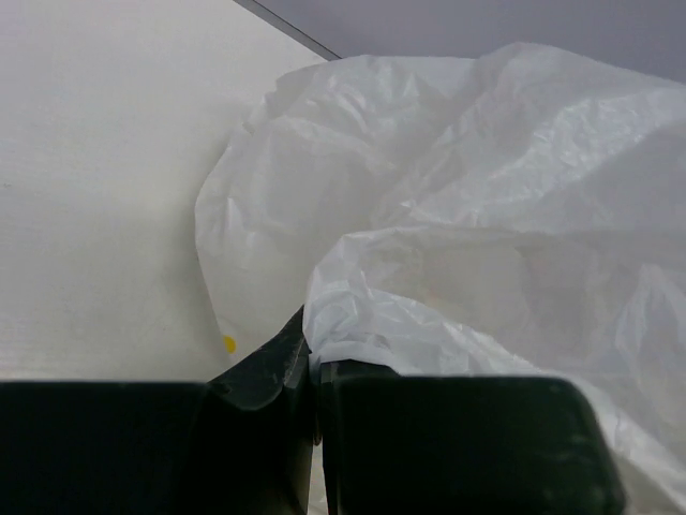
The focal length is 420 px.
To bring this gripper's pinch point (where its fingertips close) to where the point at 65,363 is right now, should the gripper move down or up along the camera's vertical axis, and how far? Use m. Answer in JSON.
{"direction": "down", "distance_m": 0.033}

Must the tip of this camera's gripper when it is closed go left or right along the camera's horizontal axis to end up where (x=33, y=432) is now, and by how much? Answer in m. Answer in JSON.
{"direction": "left", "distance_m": 0.017}

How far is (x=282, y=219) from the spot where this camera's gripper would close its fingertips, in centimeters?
10.2

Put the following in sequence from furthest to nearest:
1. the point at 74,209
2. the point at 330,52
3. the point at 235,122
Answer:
the point at 330,52, the point at 235,122, the point at 74,209

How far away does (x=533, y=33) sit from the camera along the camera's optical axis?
522mm

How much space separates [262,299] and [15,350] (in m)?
0.12

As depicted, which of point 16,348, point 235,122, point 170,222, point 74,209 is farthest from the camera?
point 235,122

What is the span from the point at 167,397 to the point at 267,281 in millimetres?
204

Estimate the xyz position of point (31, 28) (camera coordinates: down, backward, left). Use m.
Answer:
(-0.149, -0.263, 0.195)

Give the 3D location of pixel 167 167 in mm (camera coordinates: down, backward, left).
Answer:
(-67, -290, 119)

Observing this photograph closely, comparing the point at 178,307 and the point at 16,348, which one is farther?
the point at 178,307

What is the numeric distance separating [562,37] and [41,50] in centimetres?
56.9

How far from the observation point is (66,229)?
0.23 metres

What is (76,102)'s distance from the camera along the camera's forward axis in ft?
0.86

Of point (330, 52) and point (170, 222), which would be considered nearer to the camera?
point (170, 222)

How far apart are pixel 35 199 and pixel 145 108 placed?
10.7 centimetres

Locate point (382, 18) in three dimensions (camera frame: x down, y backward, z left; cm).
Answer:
(-28.5, -48.2, -5.1)

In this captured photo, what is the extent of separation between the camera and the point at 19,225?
0.707 ft

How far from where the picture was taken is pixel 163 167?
0.943 feet

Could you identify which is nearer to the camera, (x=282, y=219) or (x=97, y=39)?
(x=282, y=219)

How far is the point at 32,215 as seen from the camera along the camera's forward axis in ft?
0.73

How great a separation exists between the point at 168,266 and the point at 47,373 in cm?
8.9

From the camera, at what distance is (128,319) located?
238 millimetres

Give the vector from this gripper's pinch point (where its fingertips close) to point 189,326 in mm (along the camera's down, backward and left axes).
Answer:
(22, -113, 88)

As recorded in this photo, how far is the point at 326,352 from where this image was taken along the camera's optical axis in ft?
0.32

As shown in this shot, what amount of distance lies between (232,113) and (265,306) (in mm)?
198

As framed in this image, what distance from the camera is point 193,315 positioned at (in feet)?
0.88
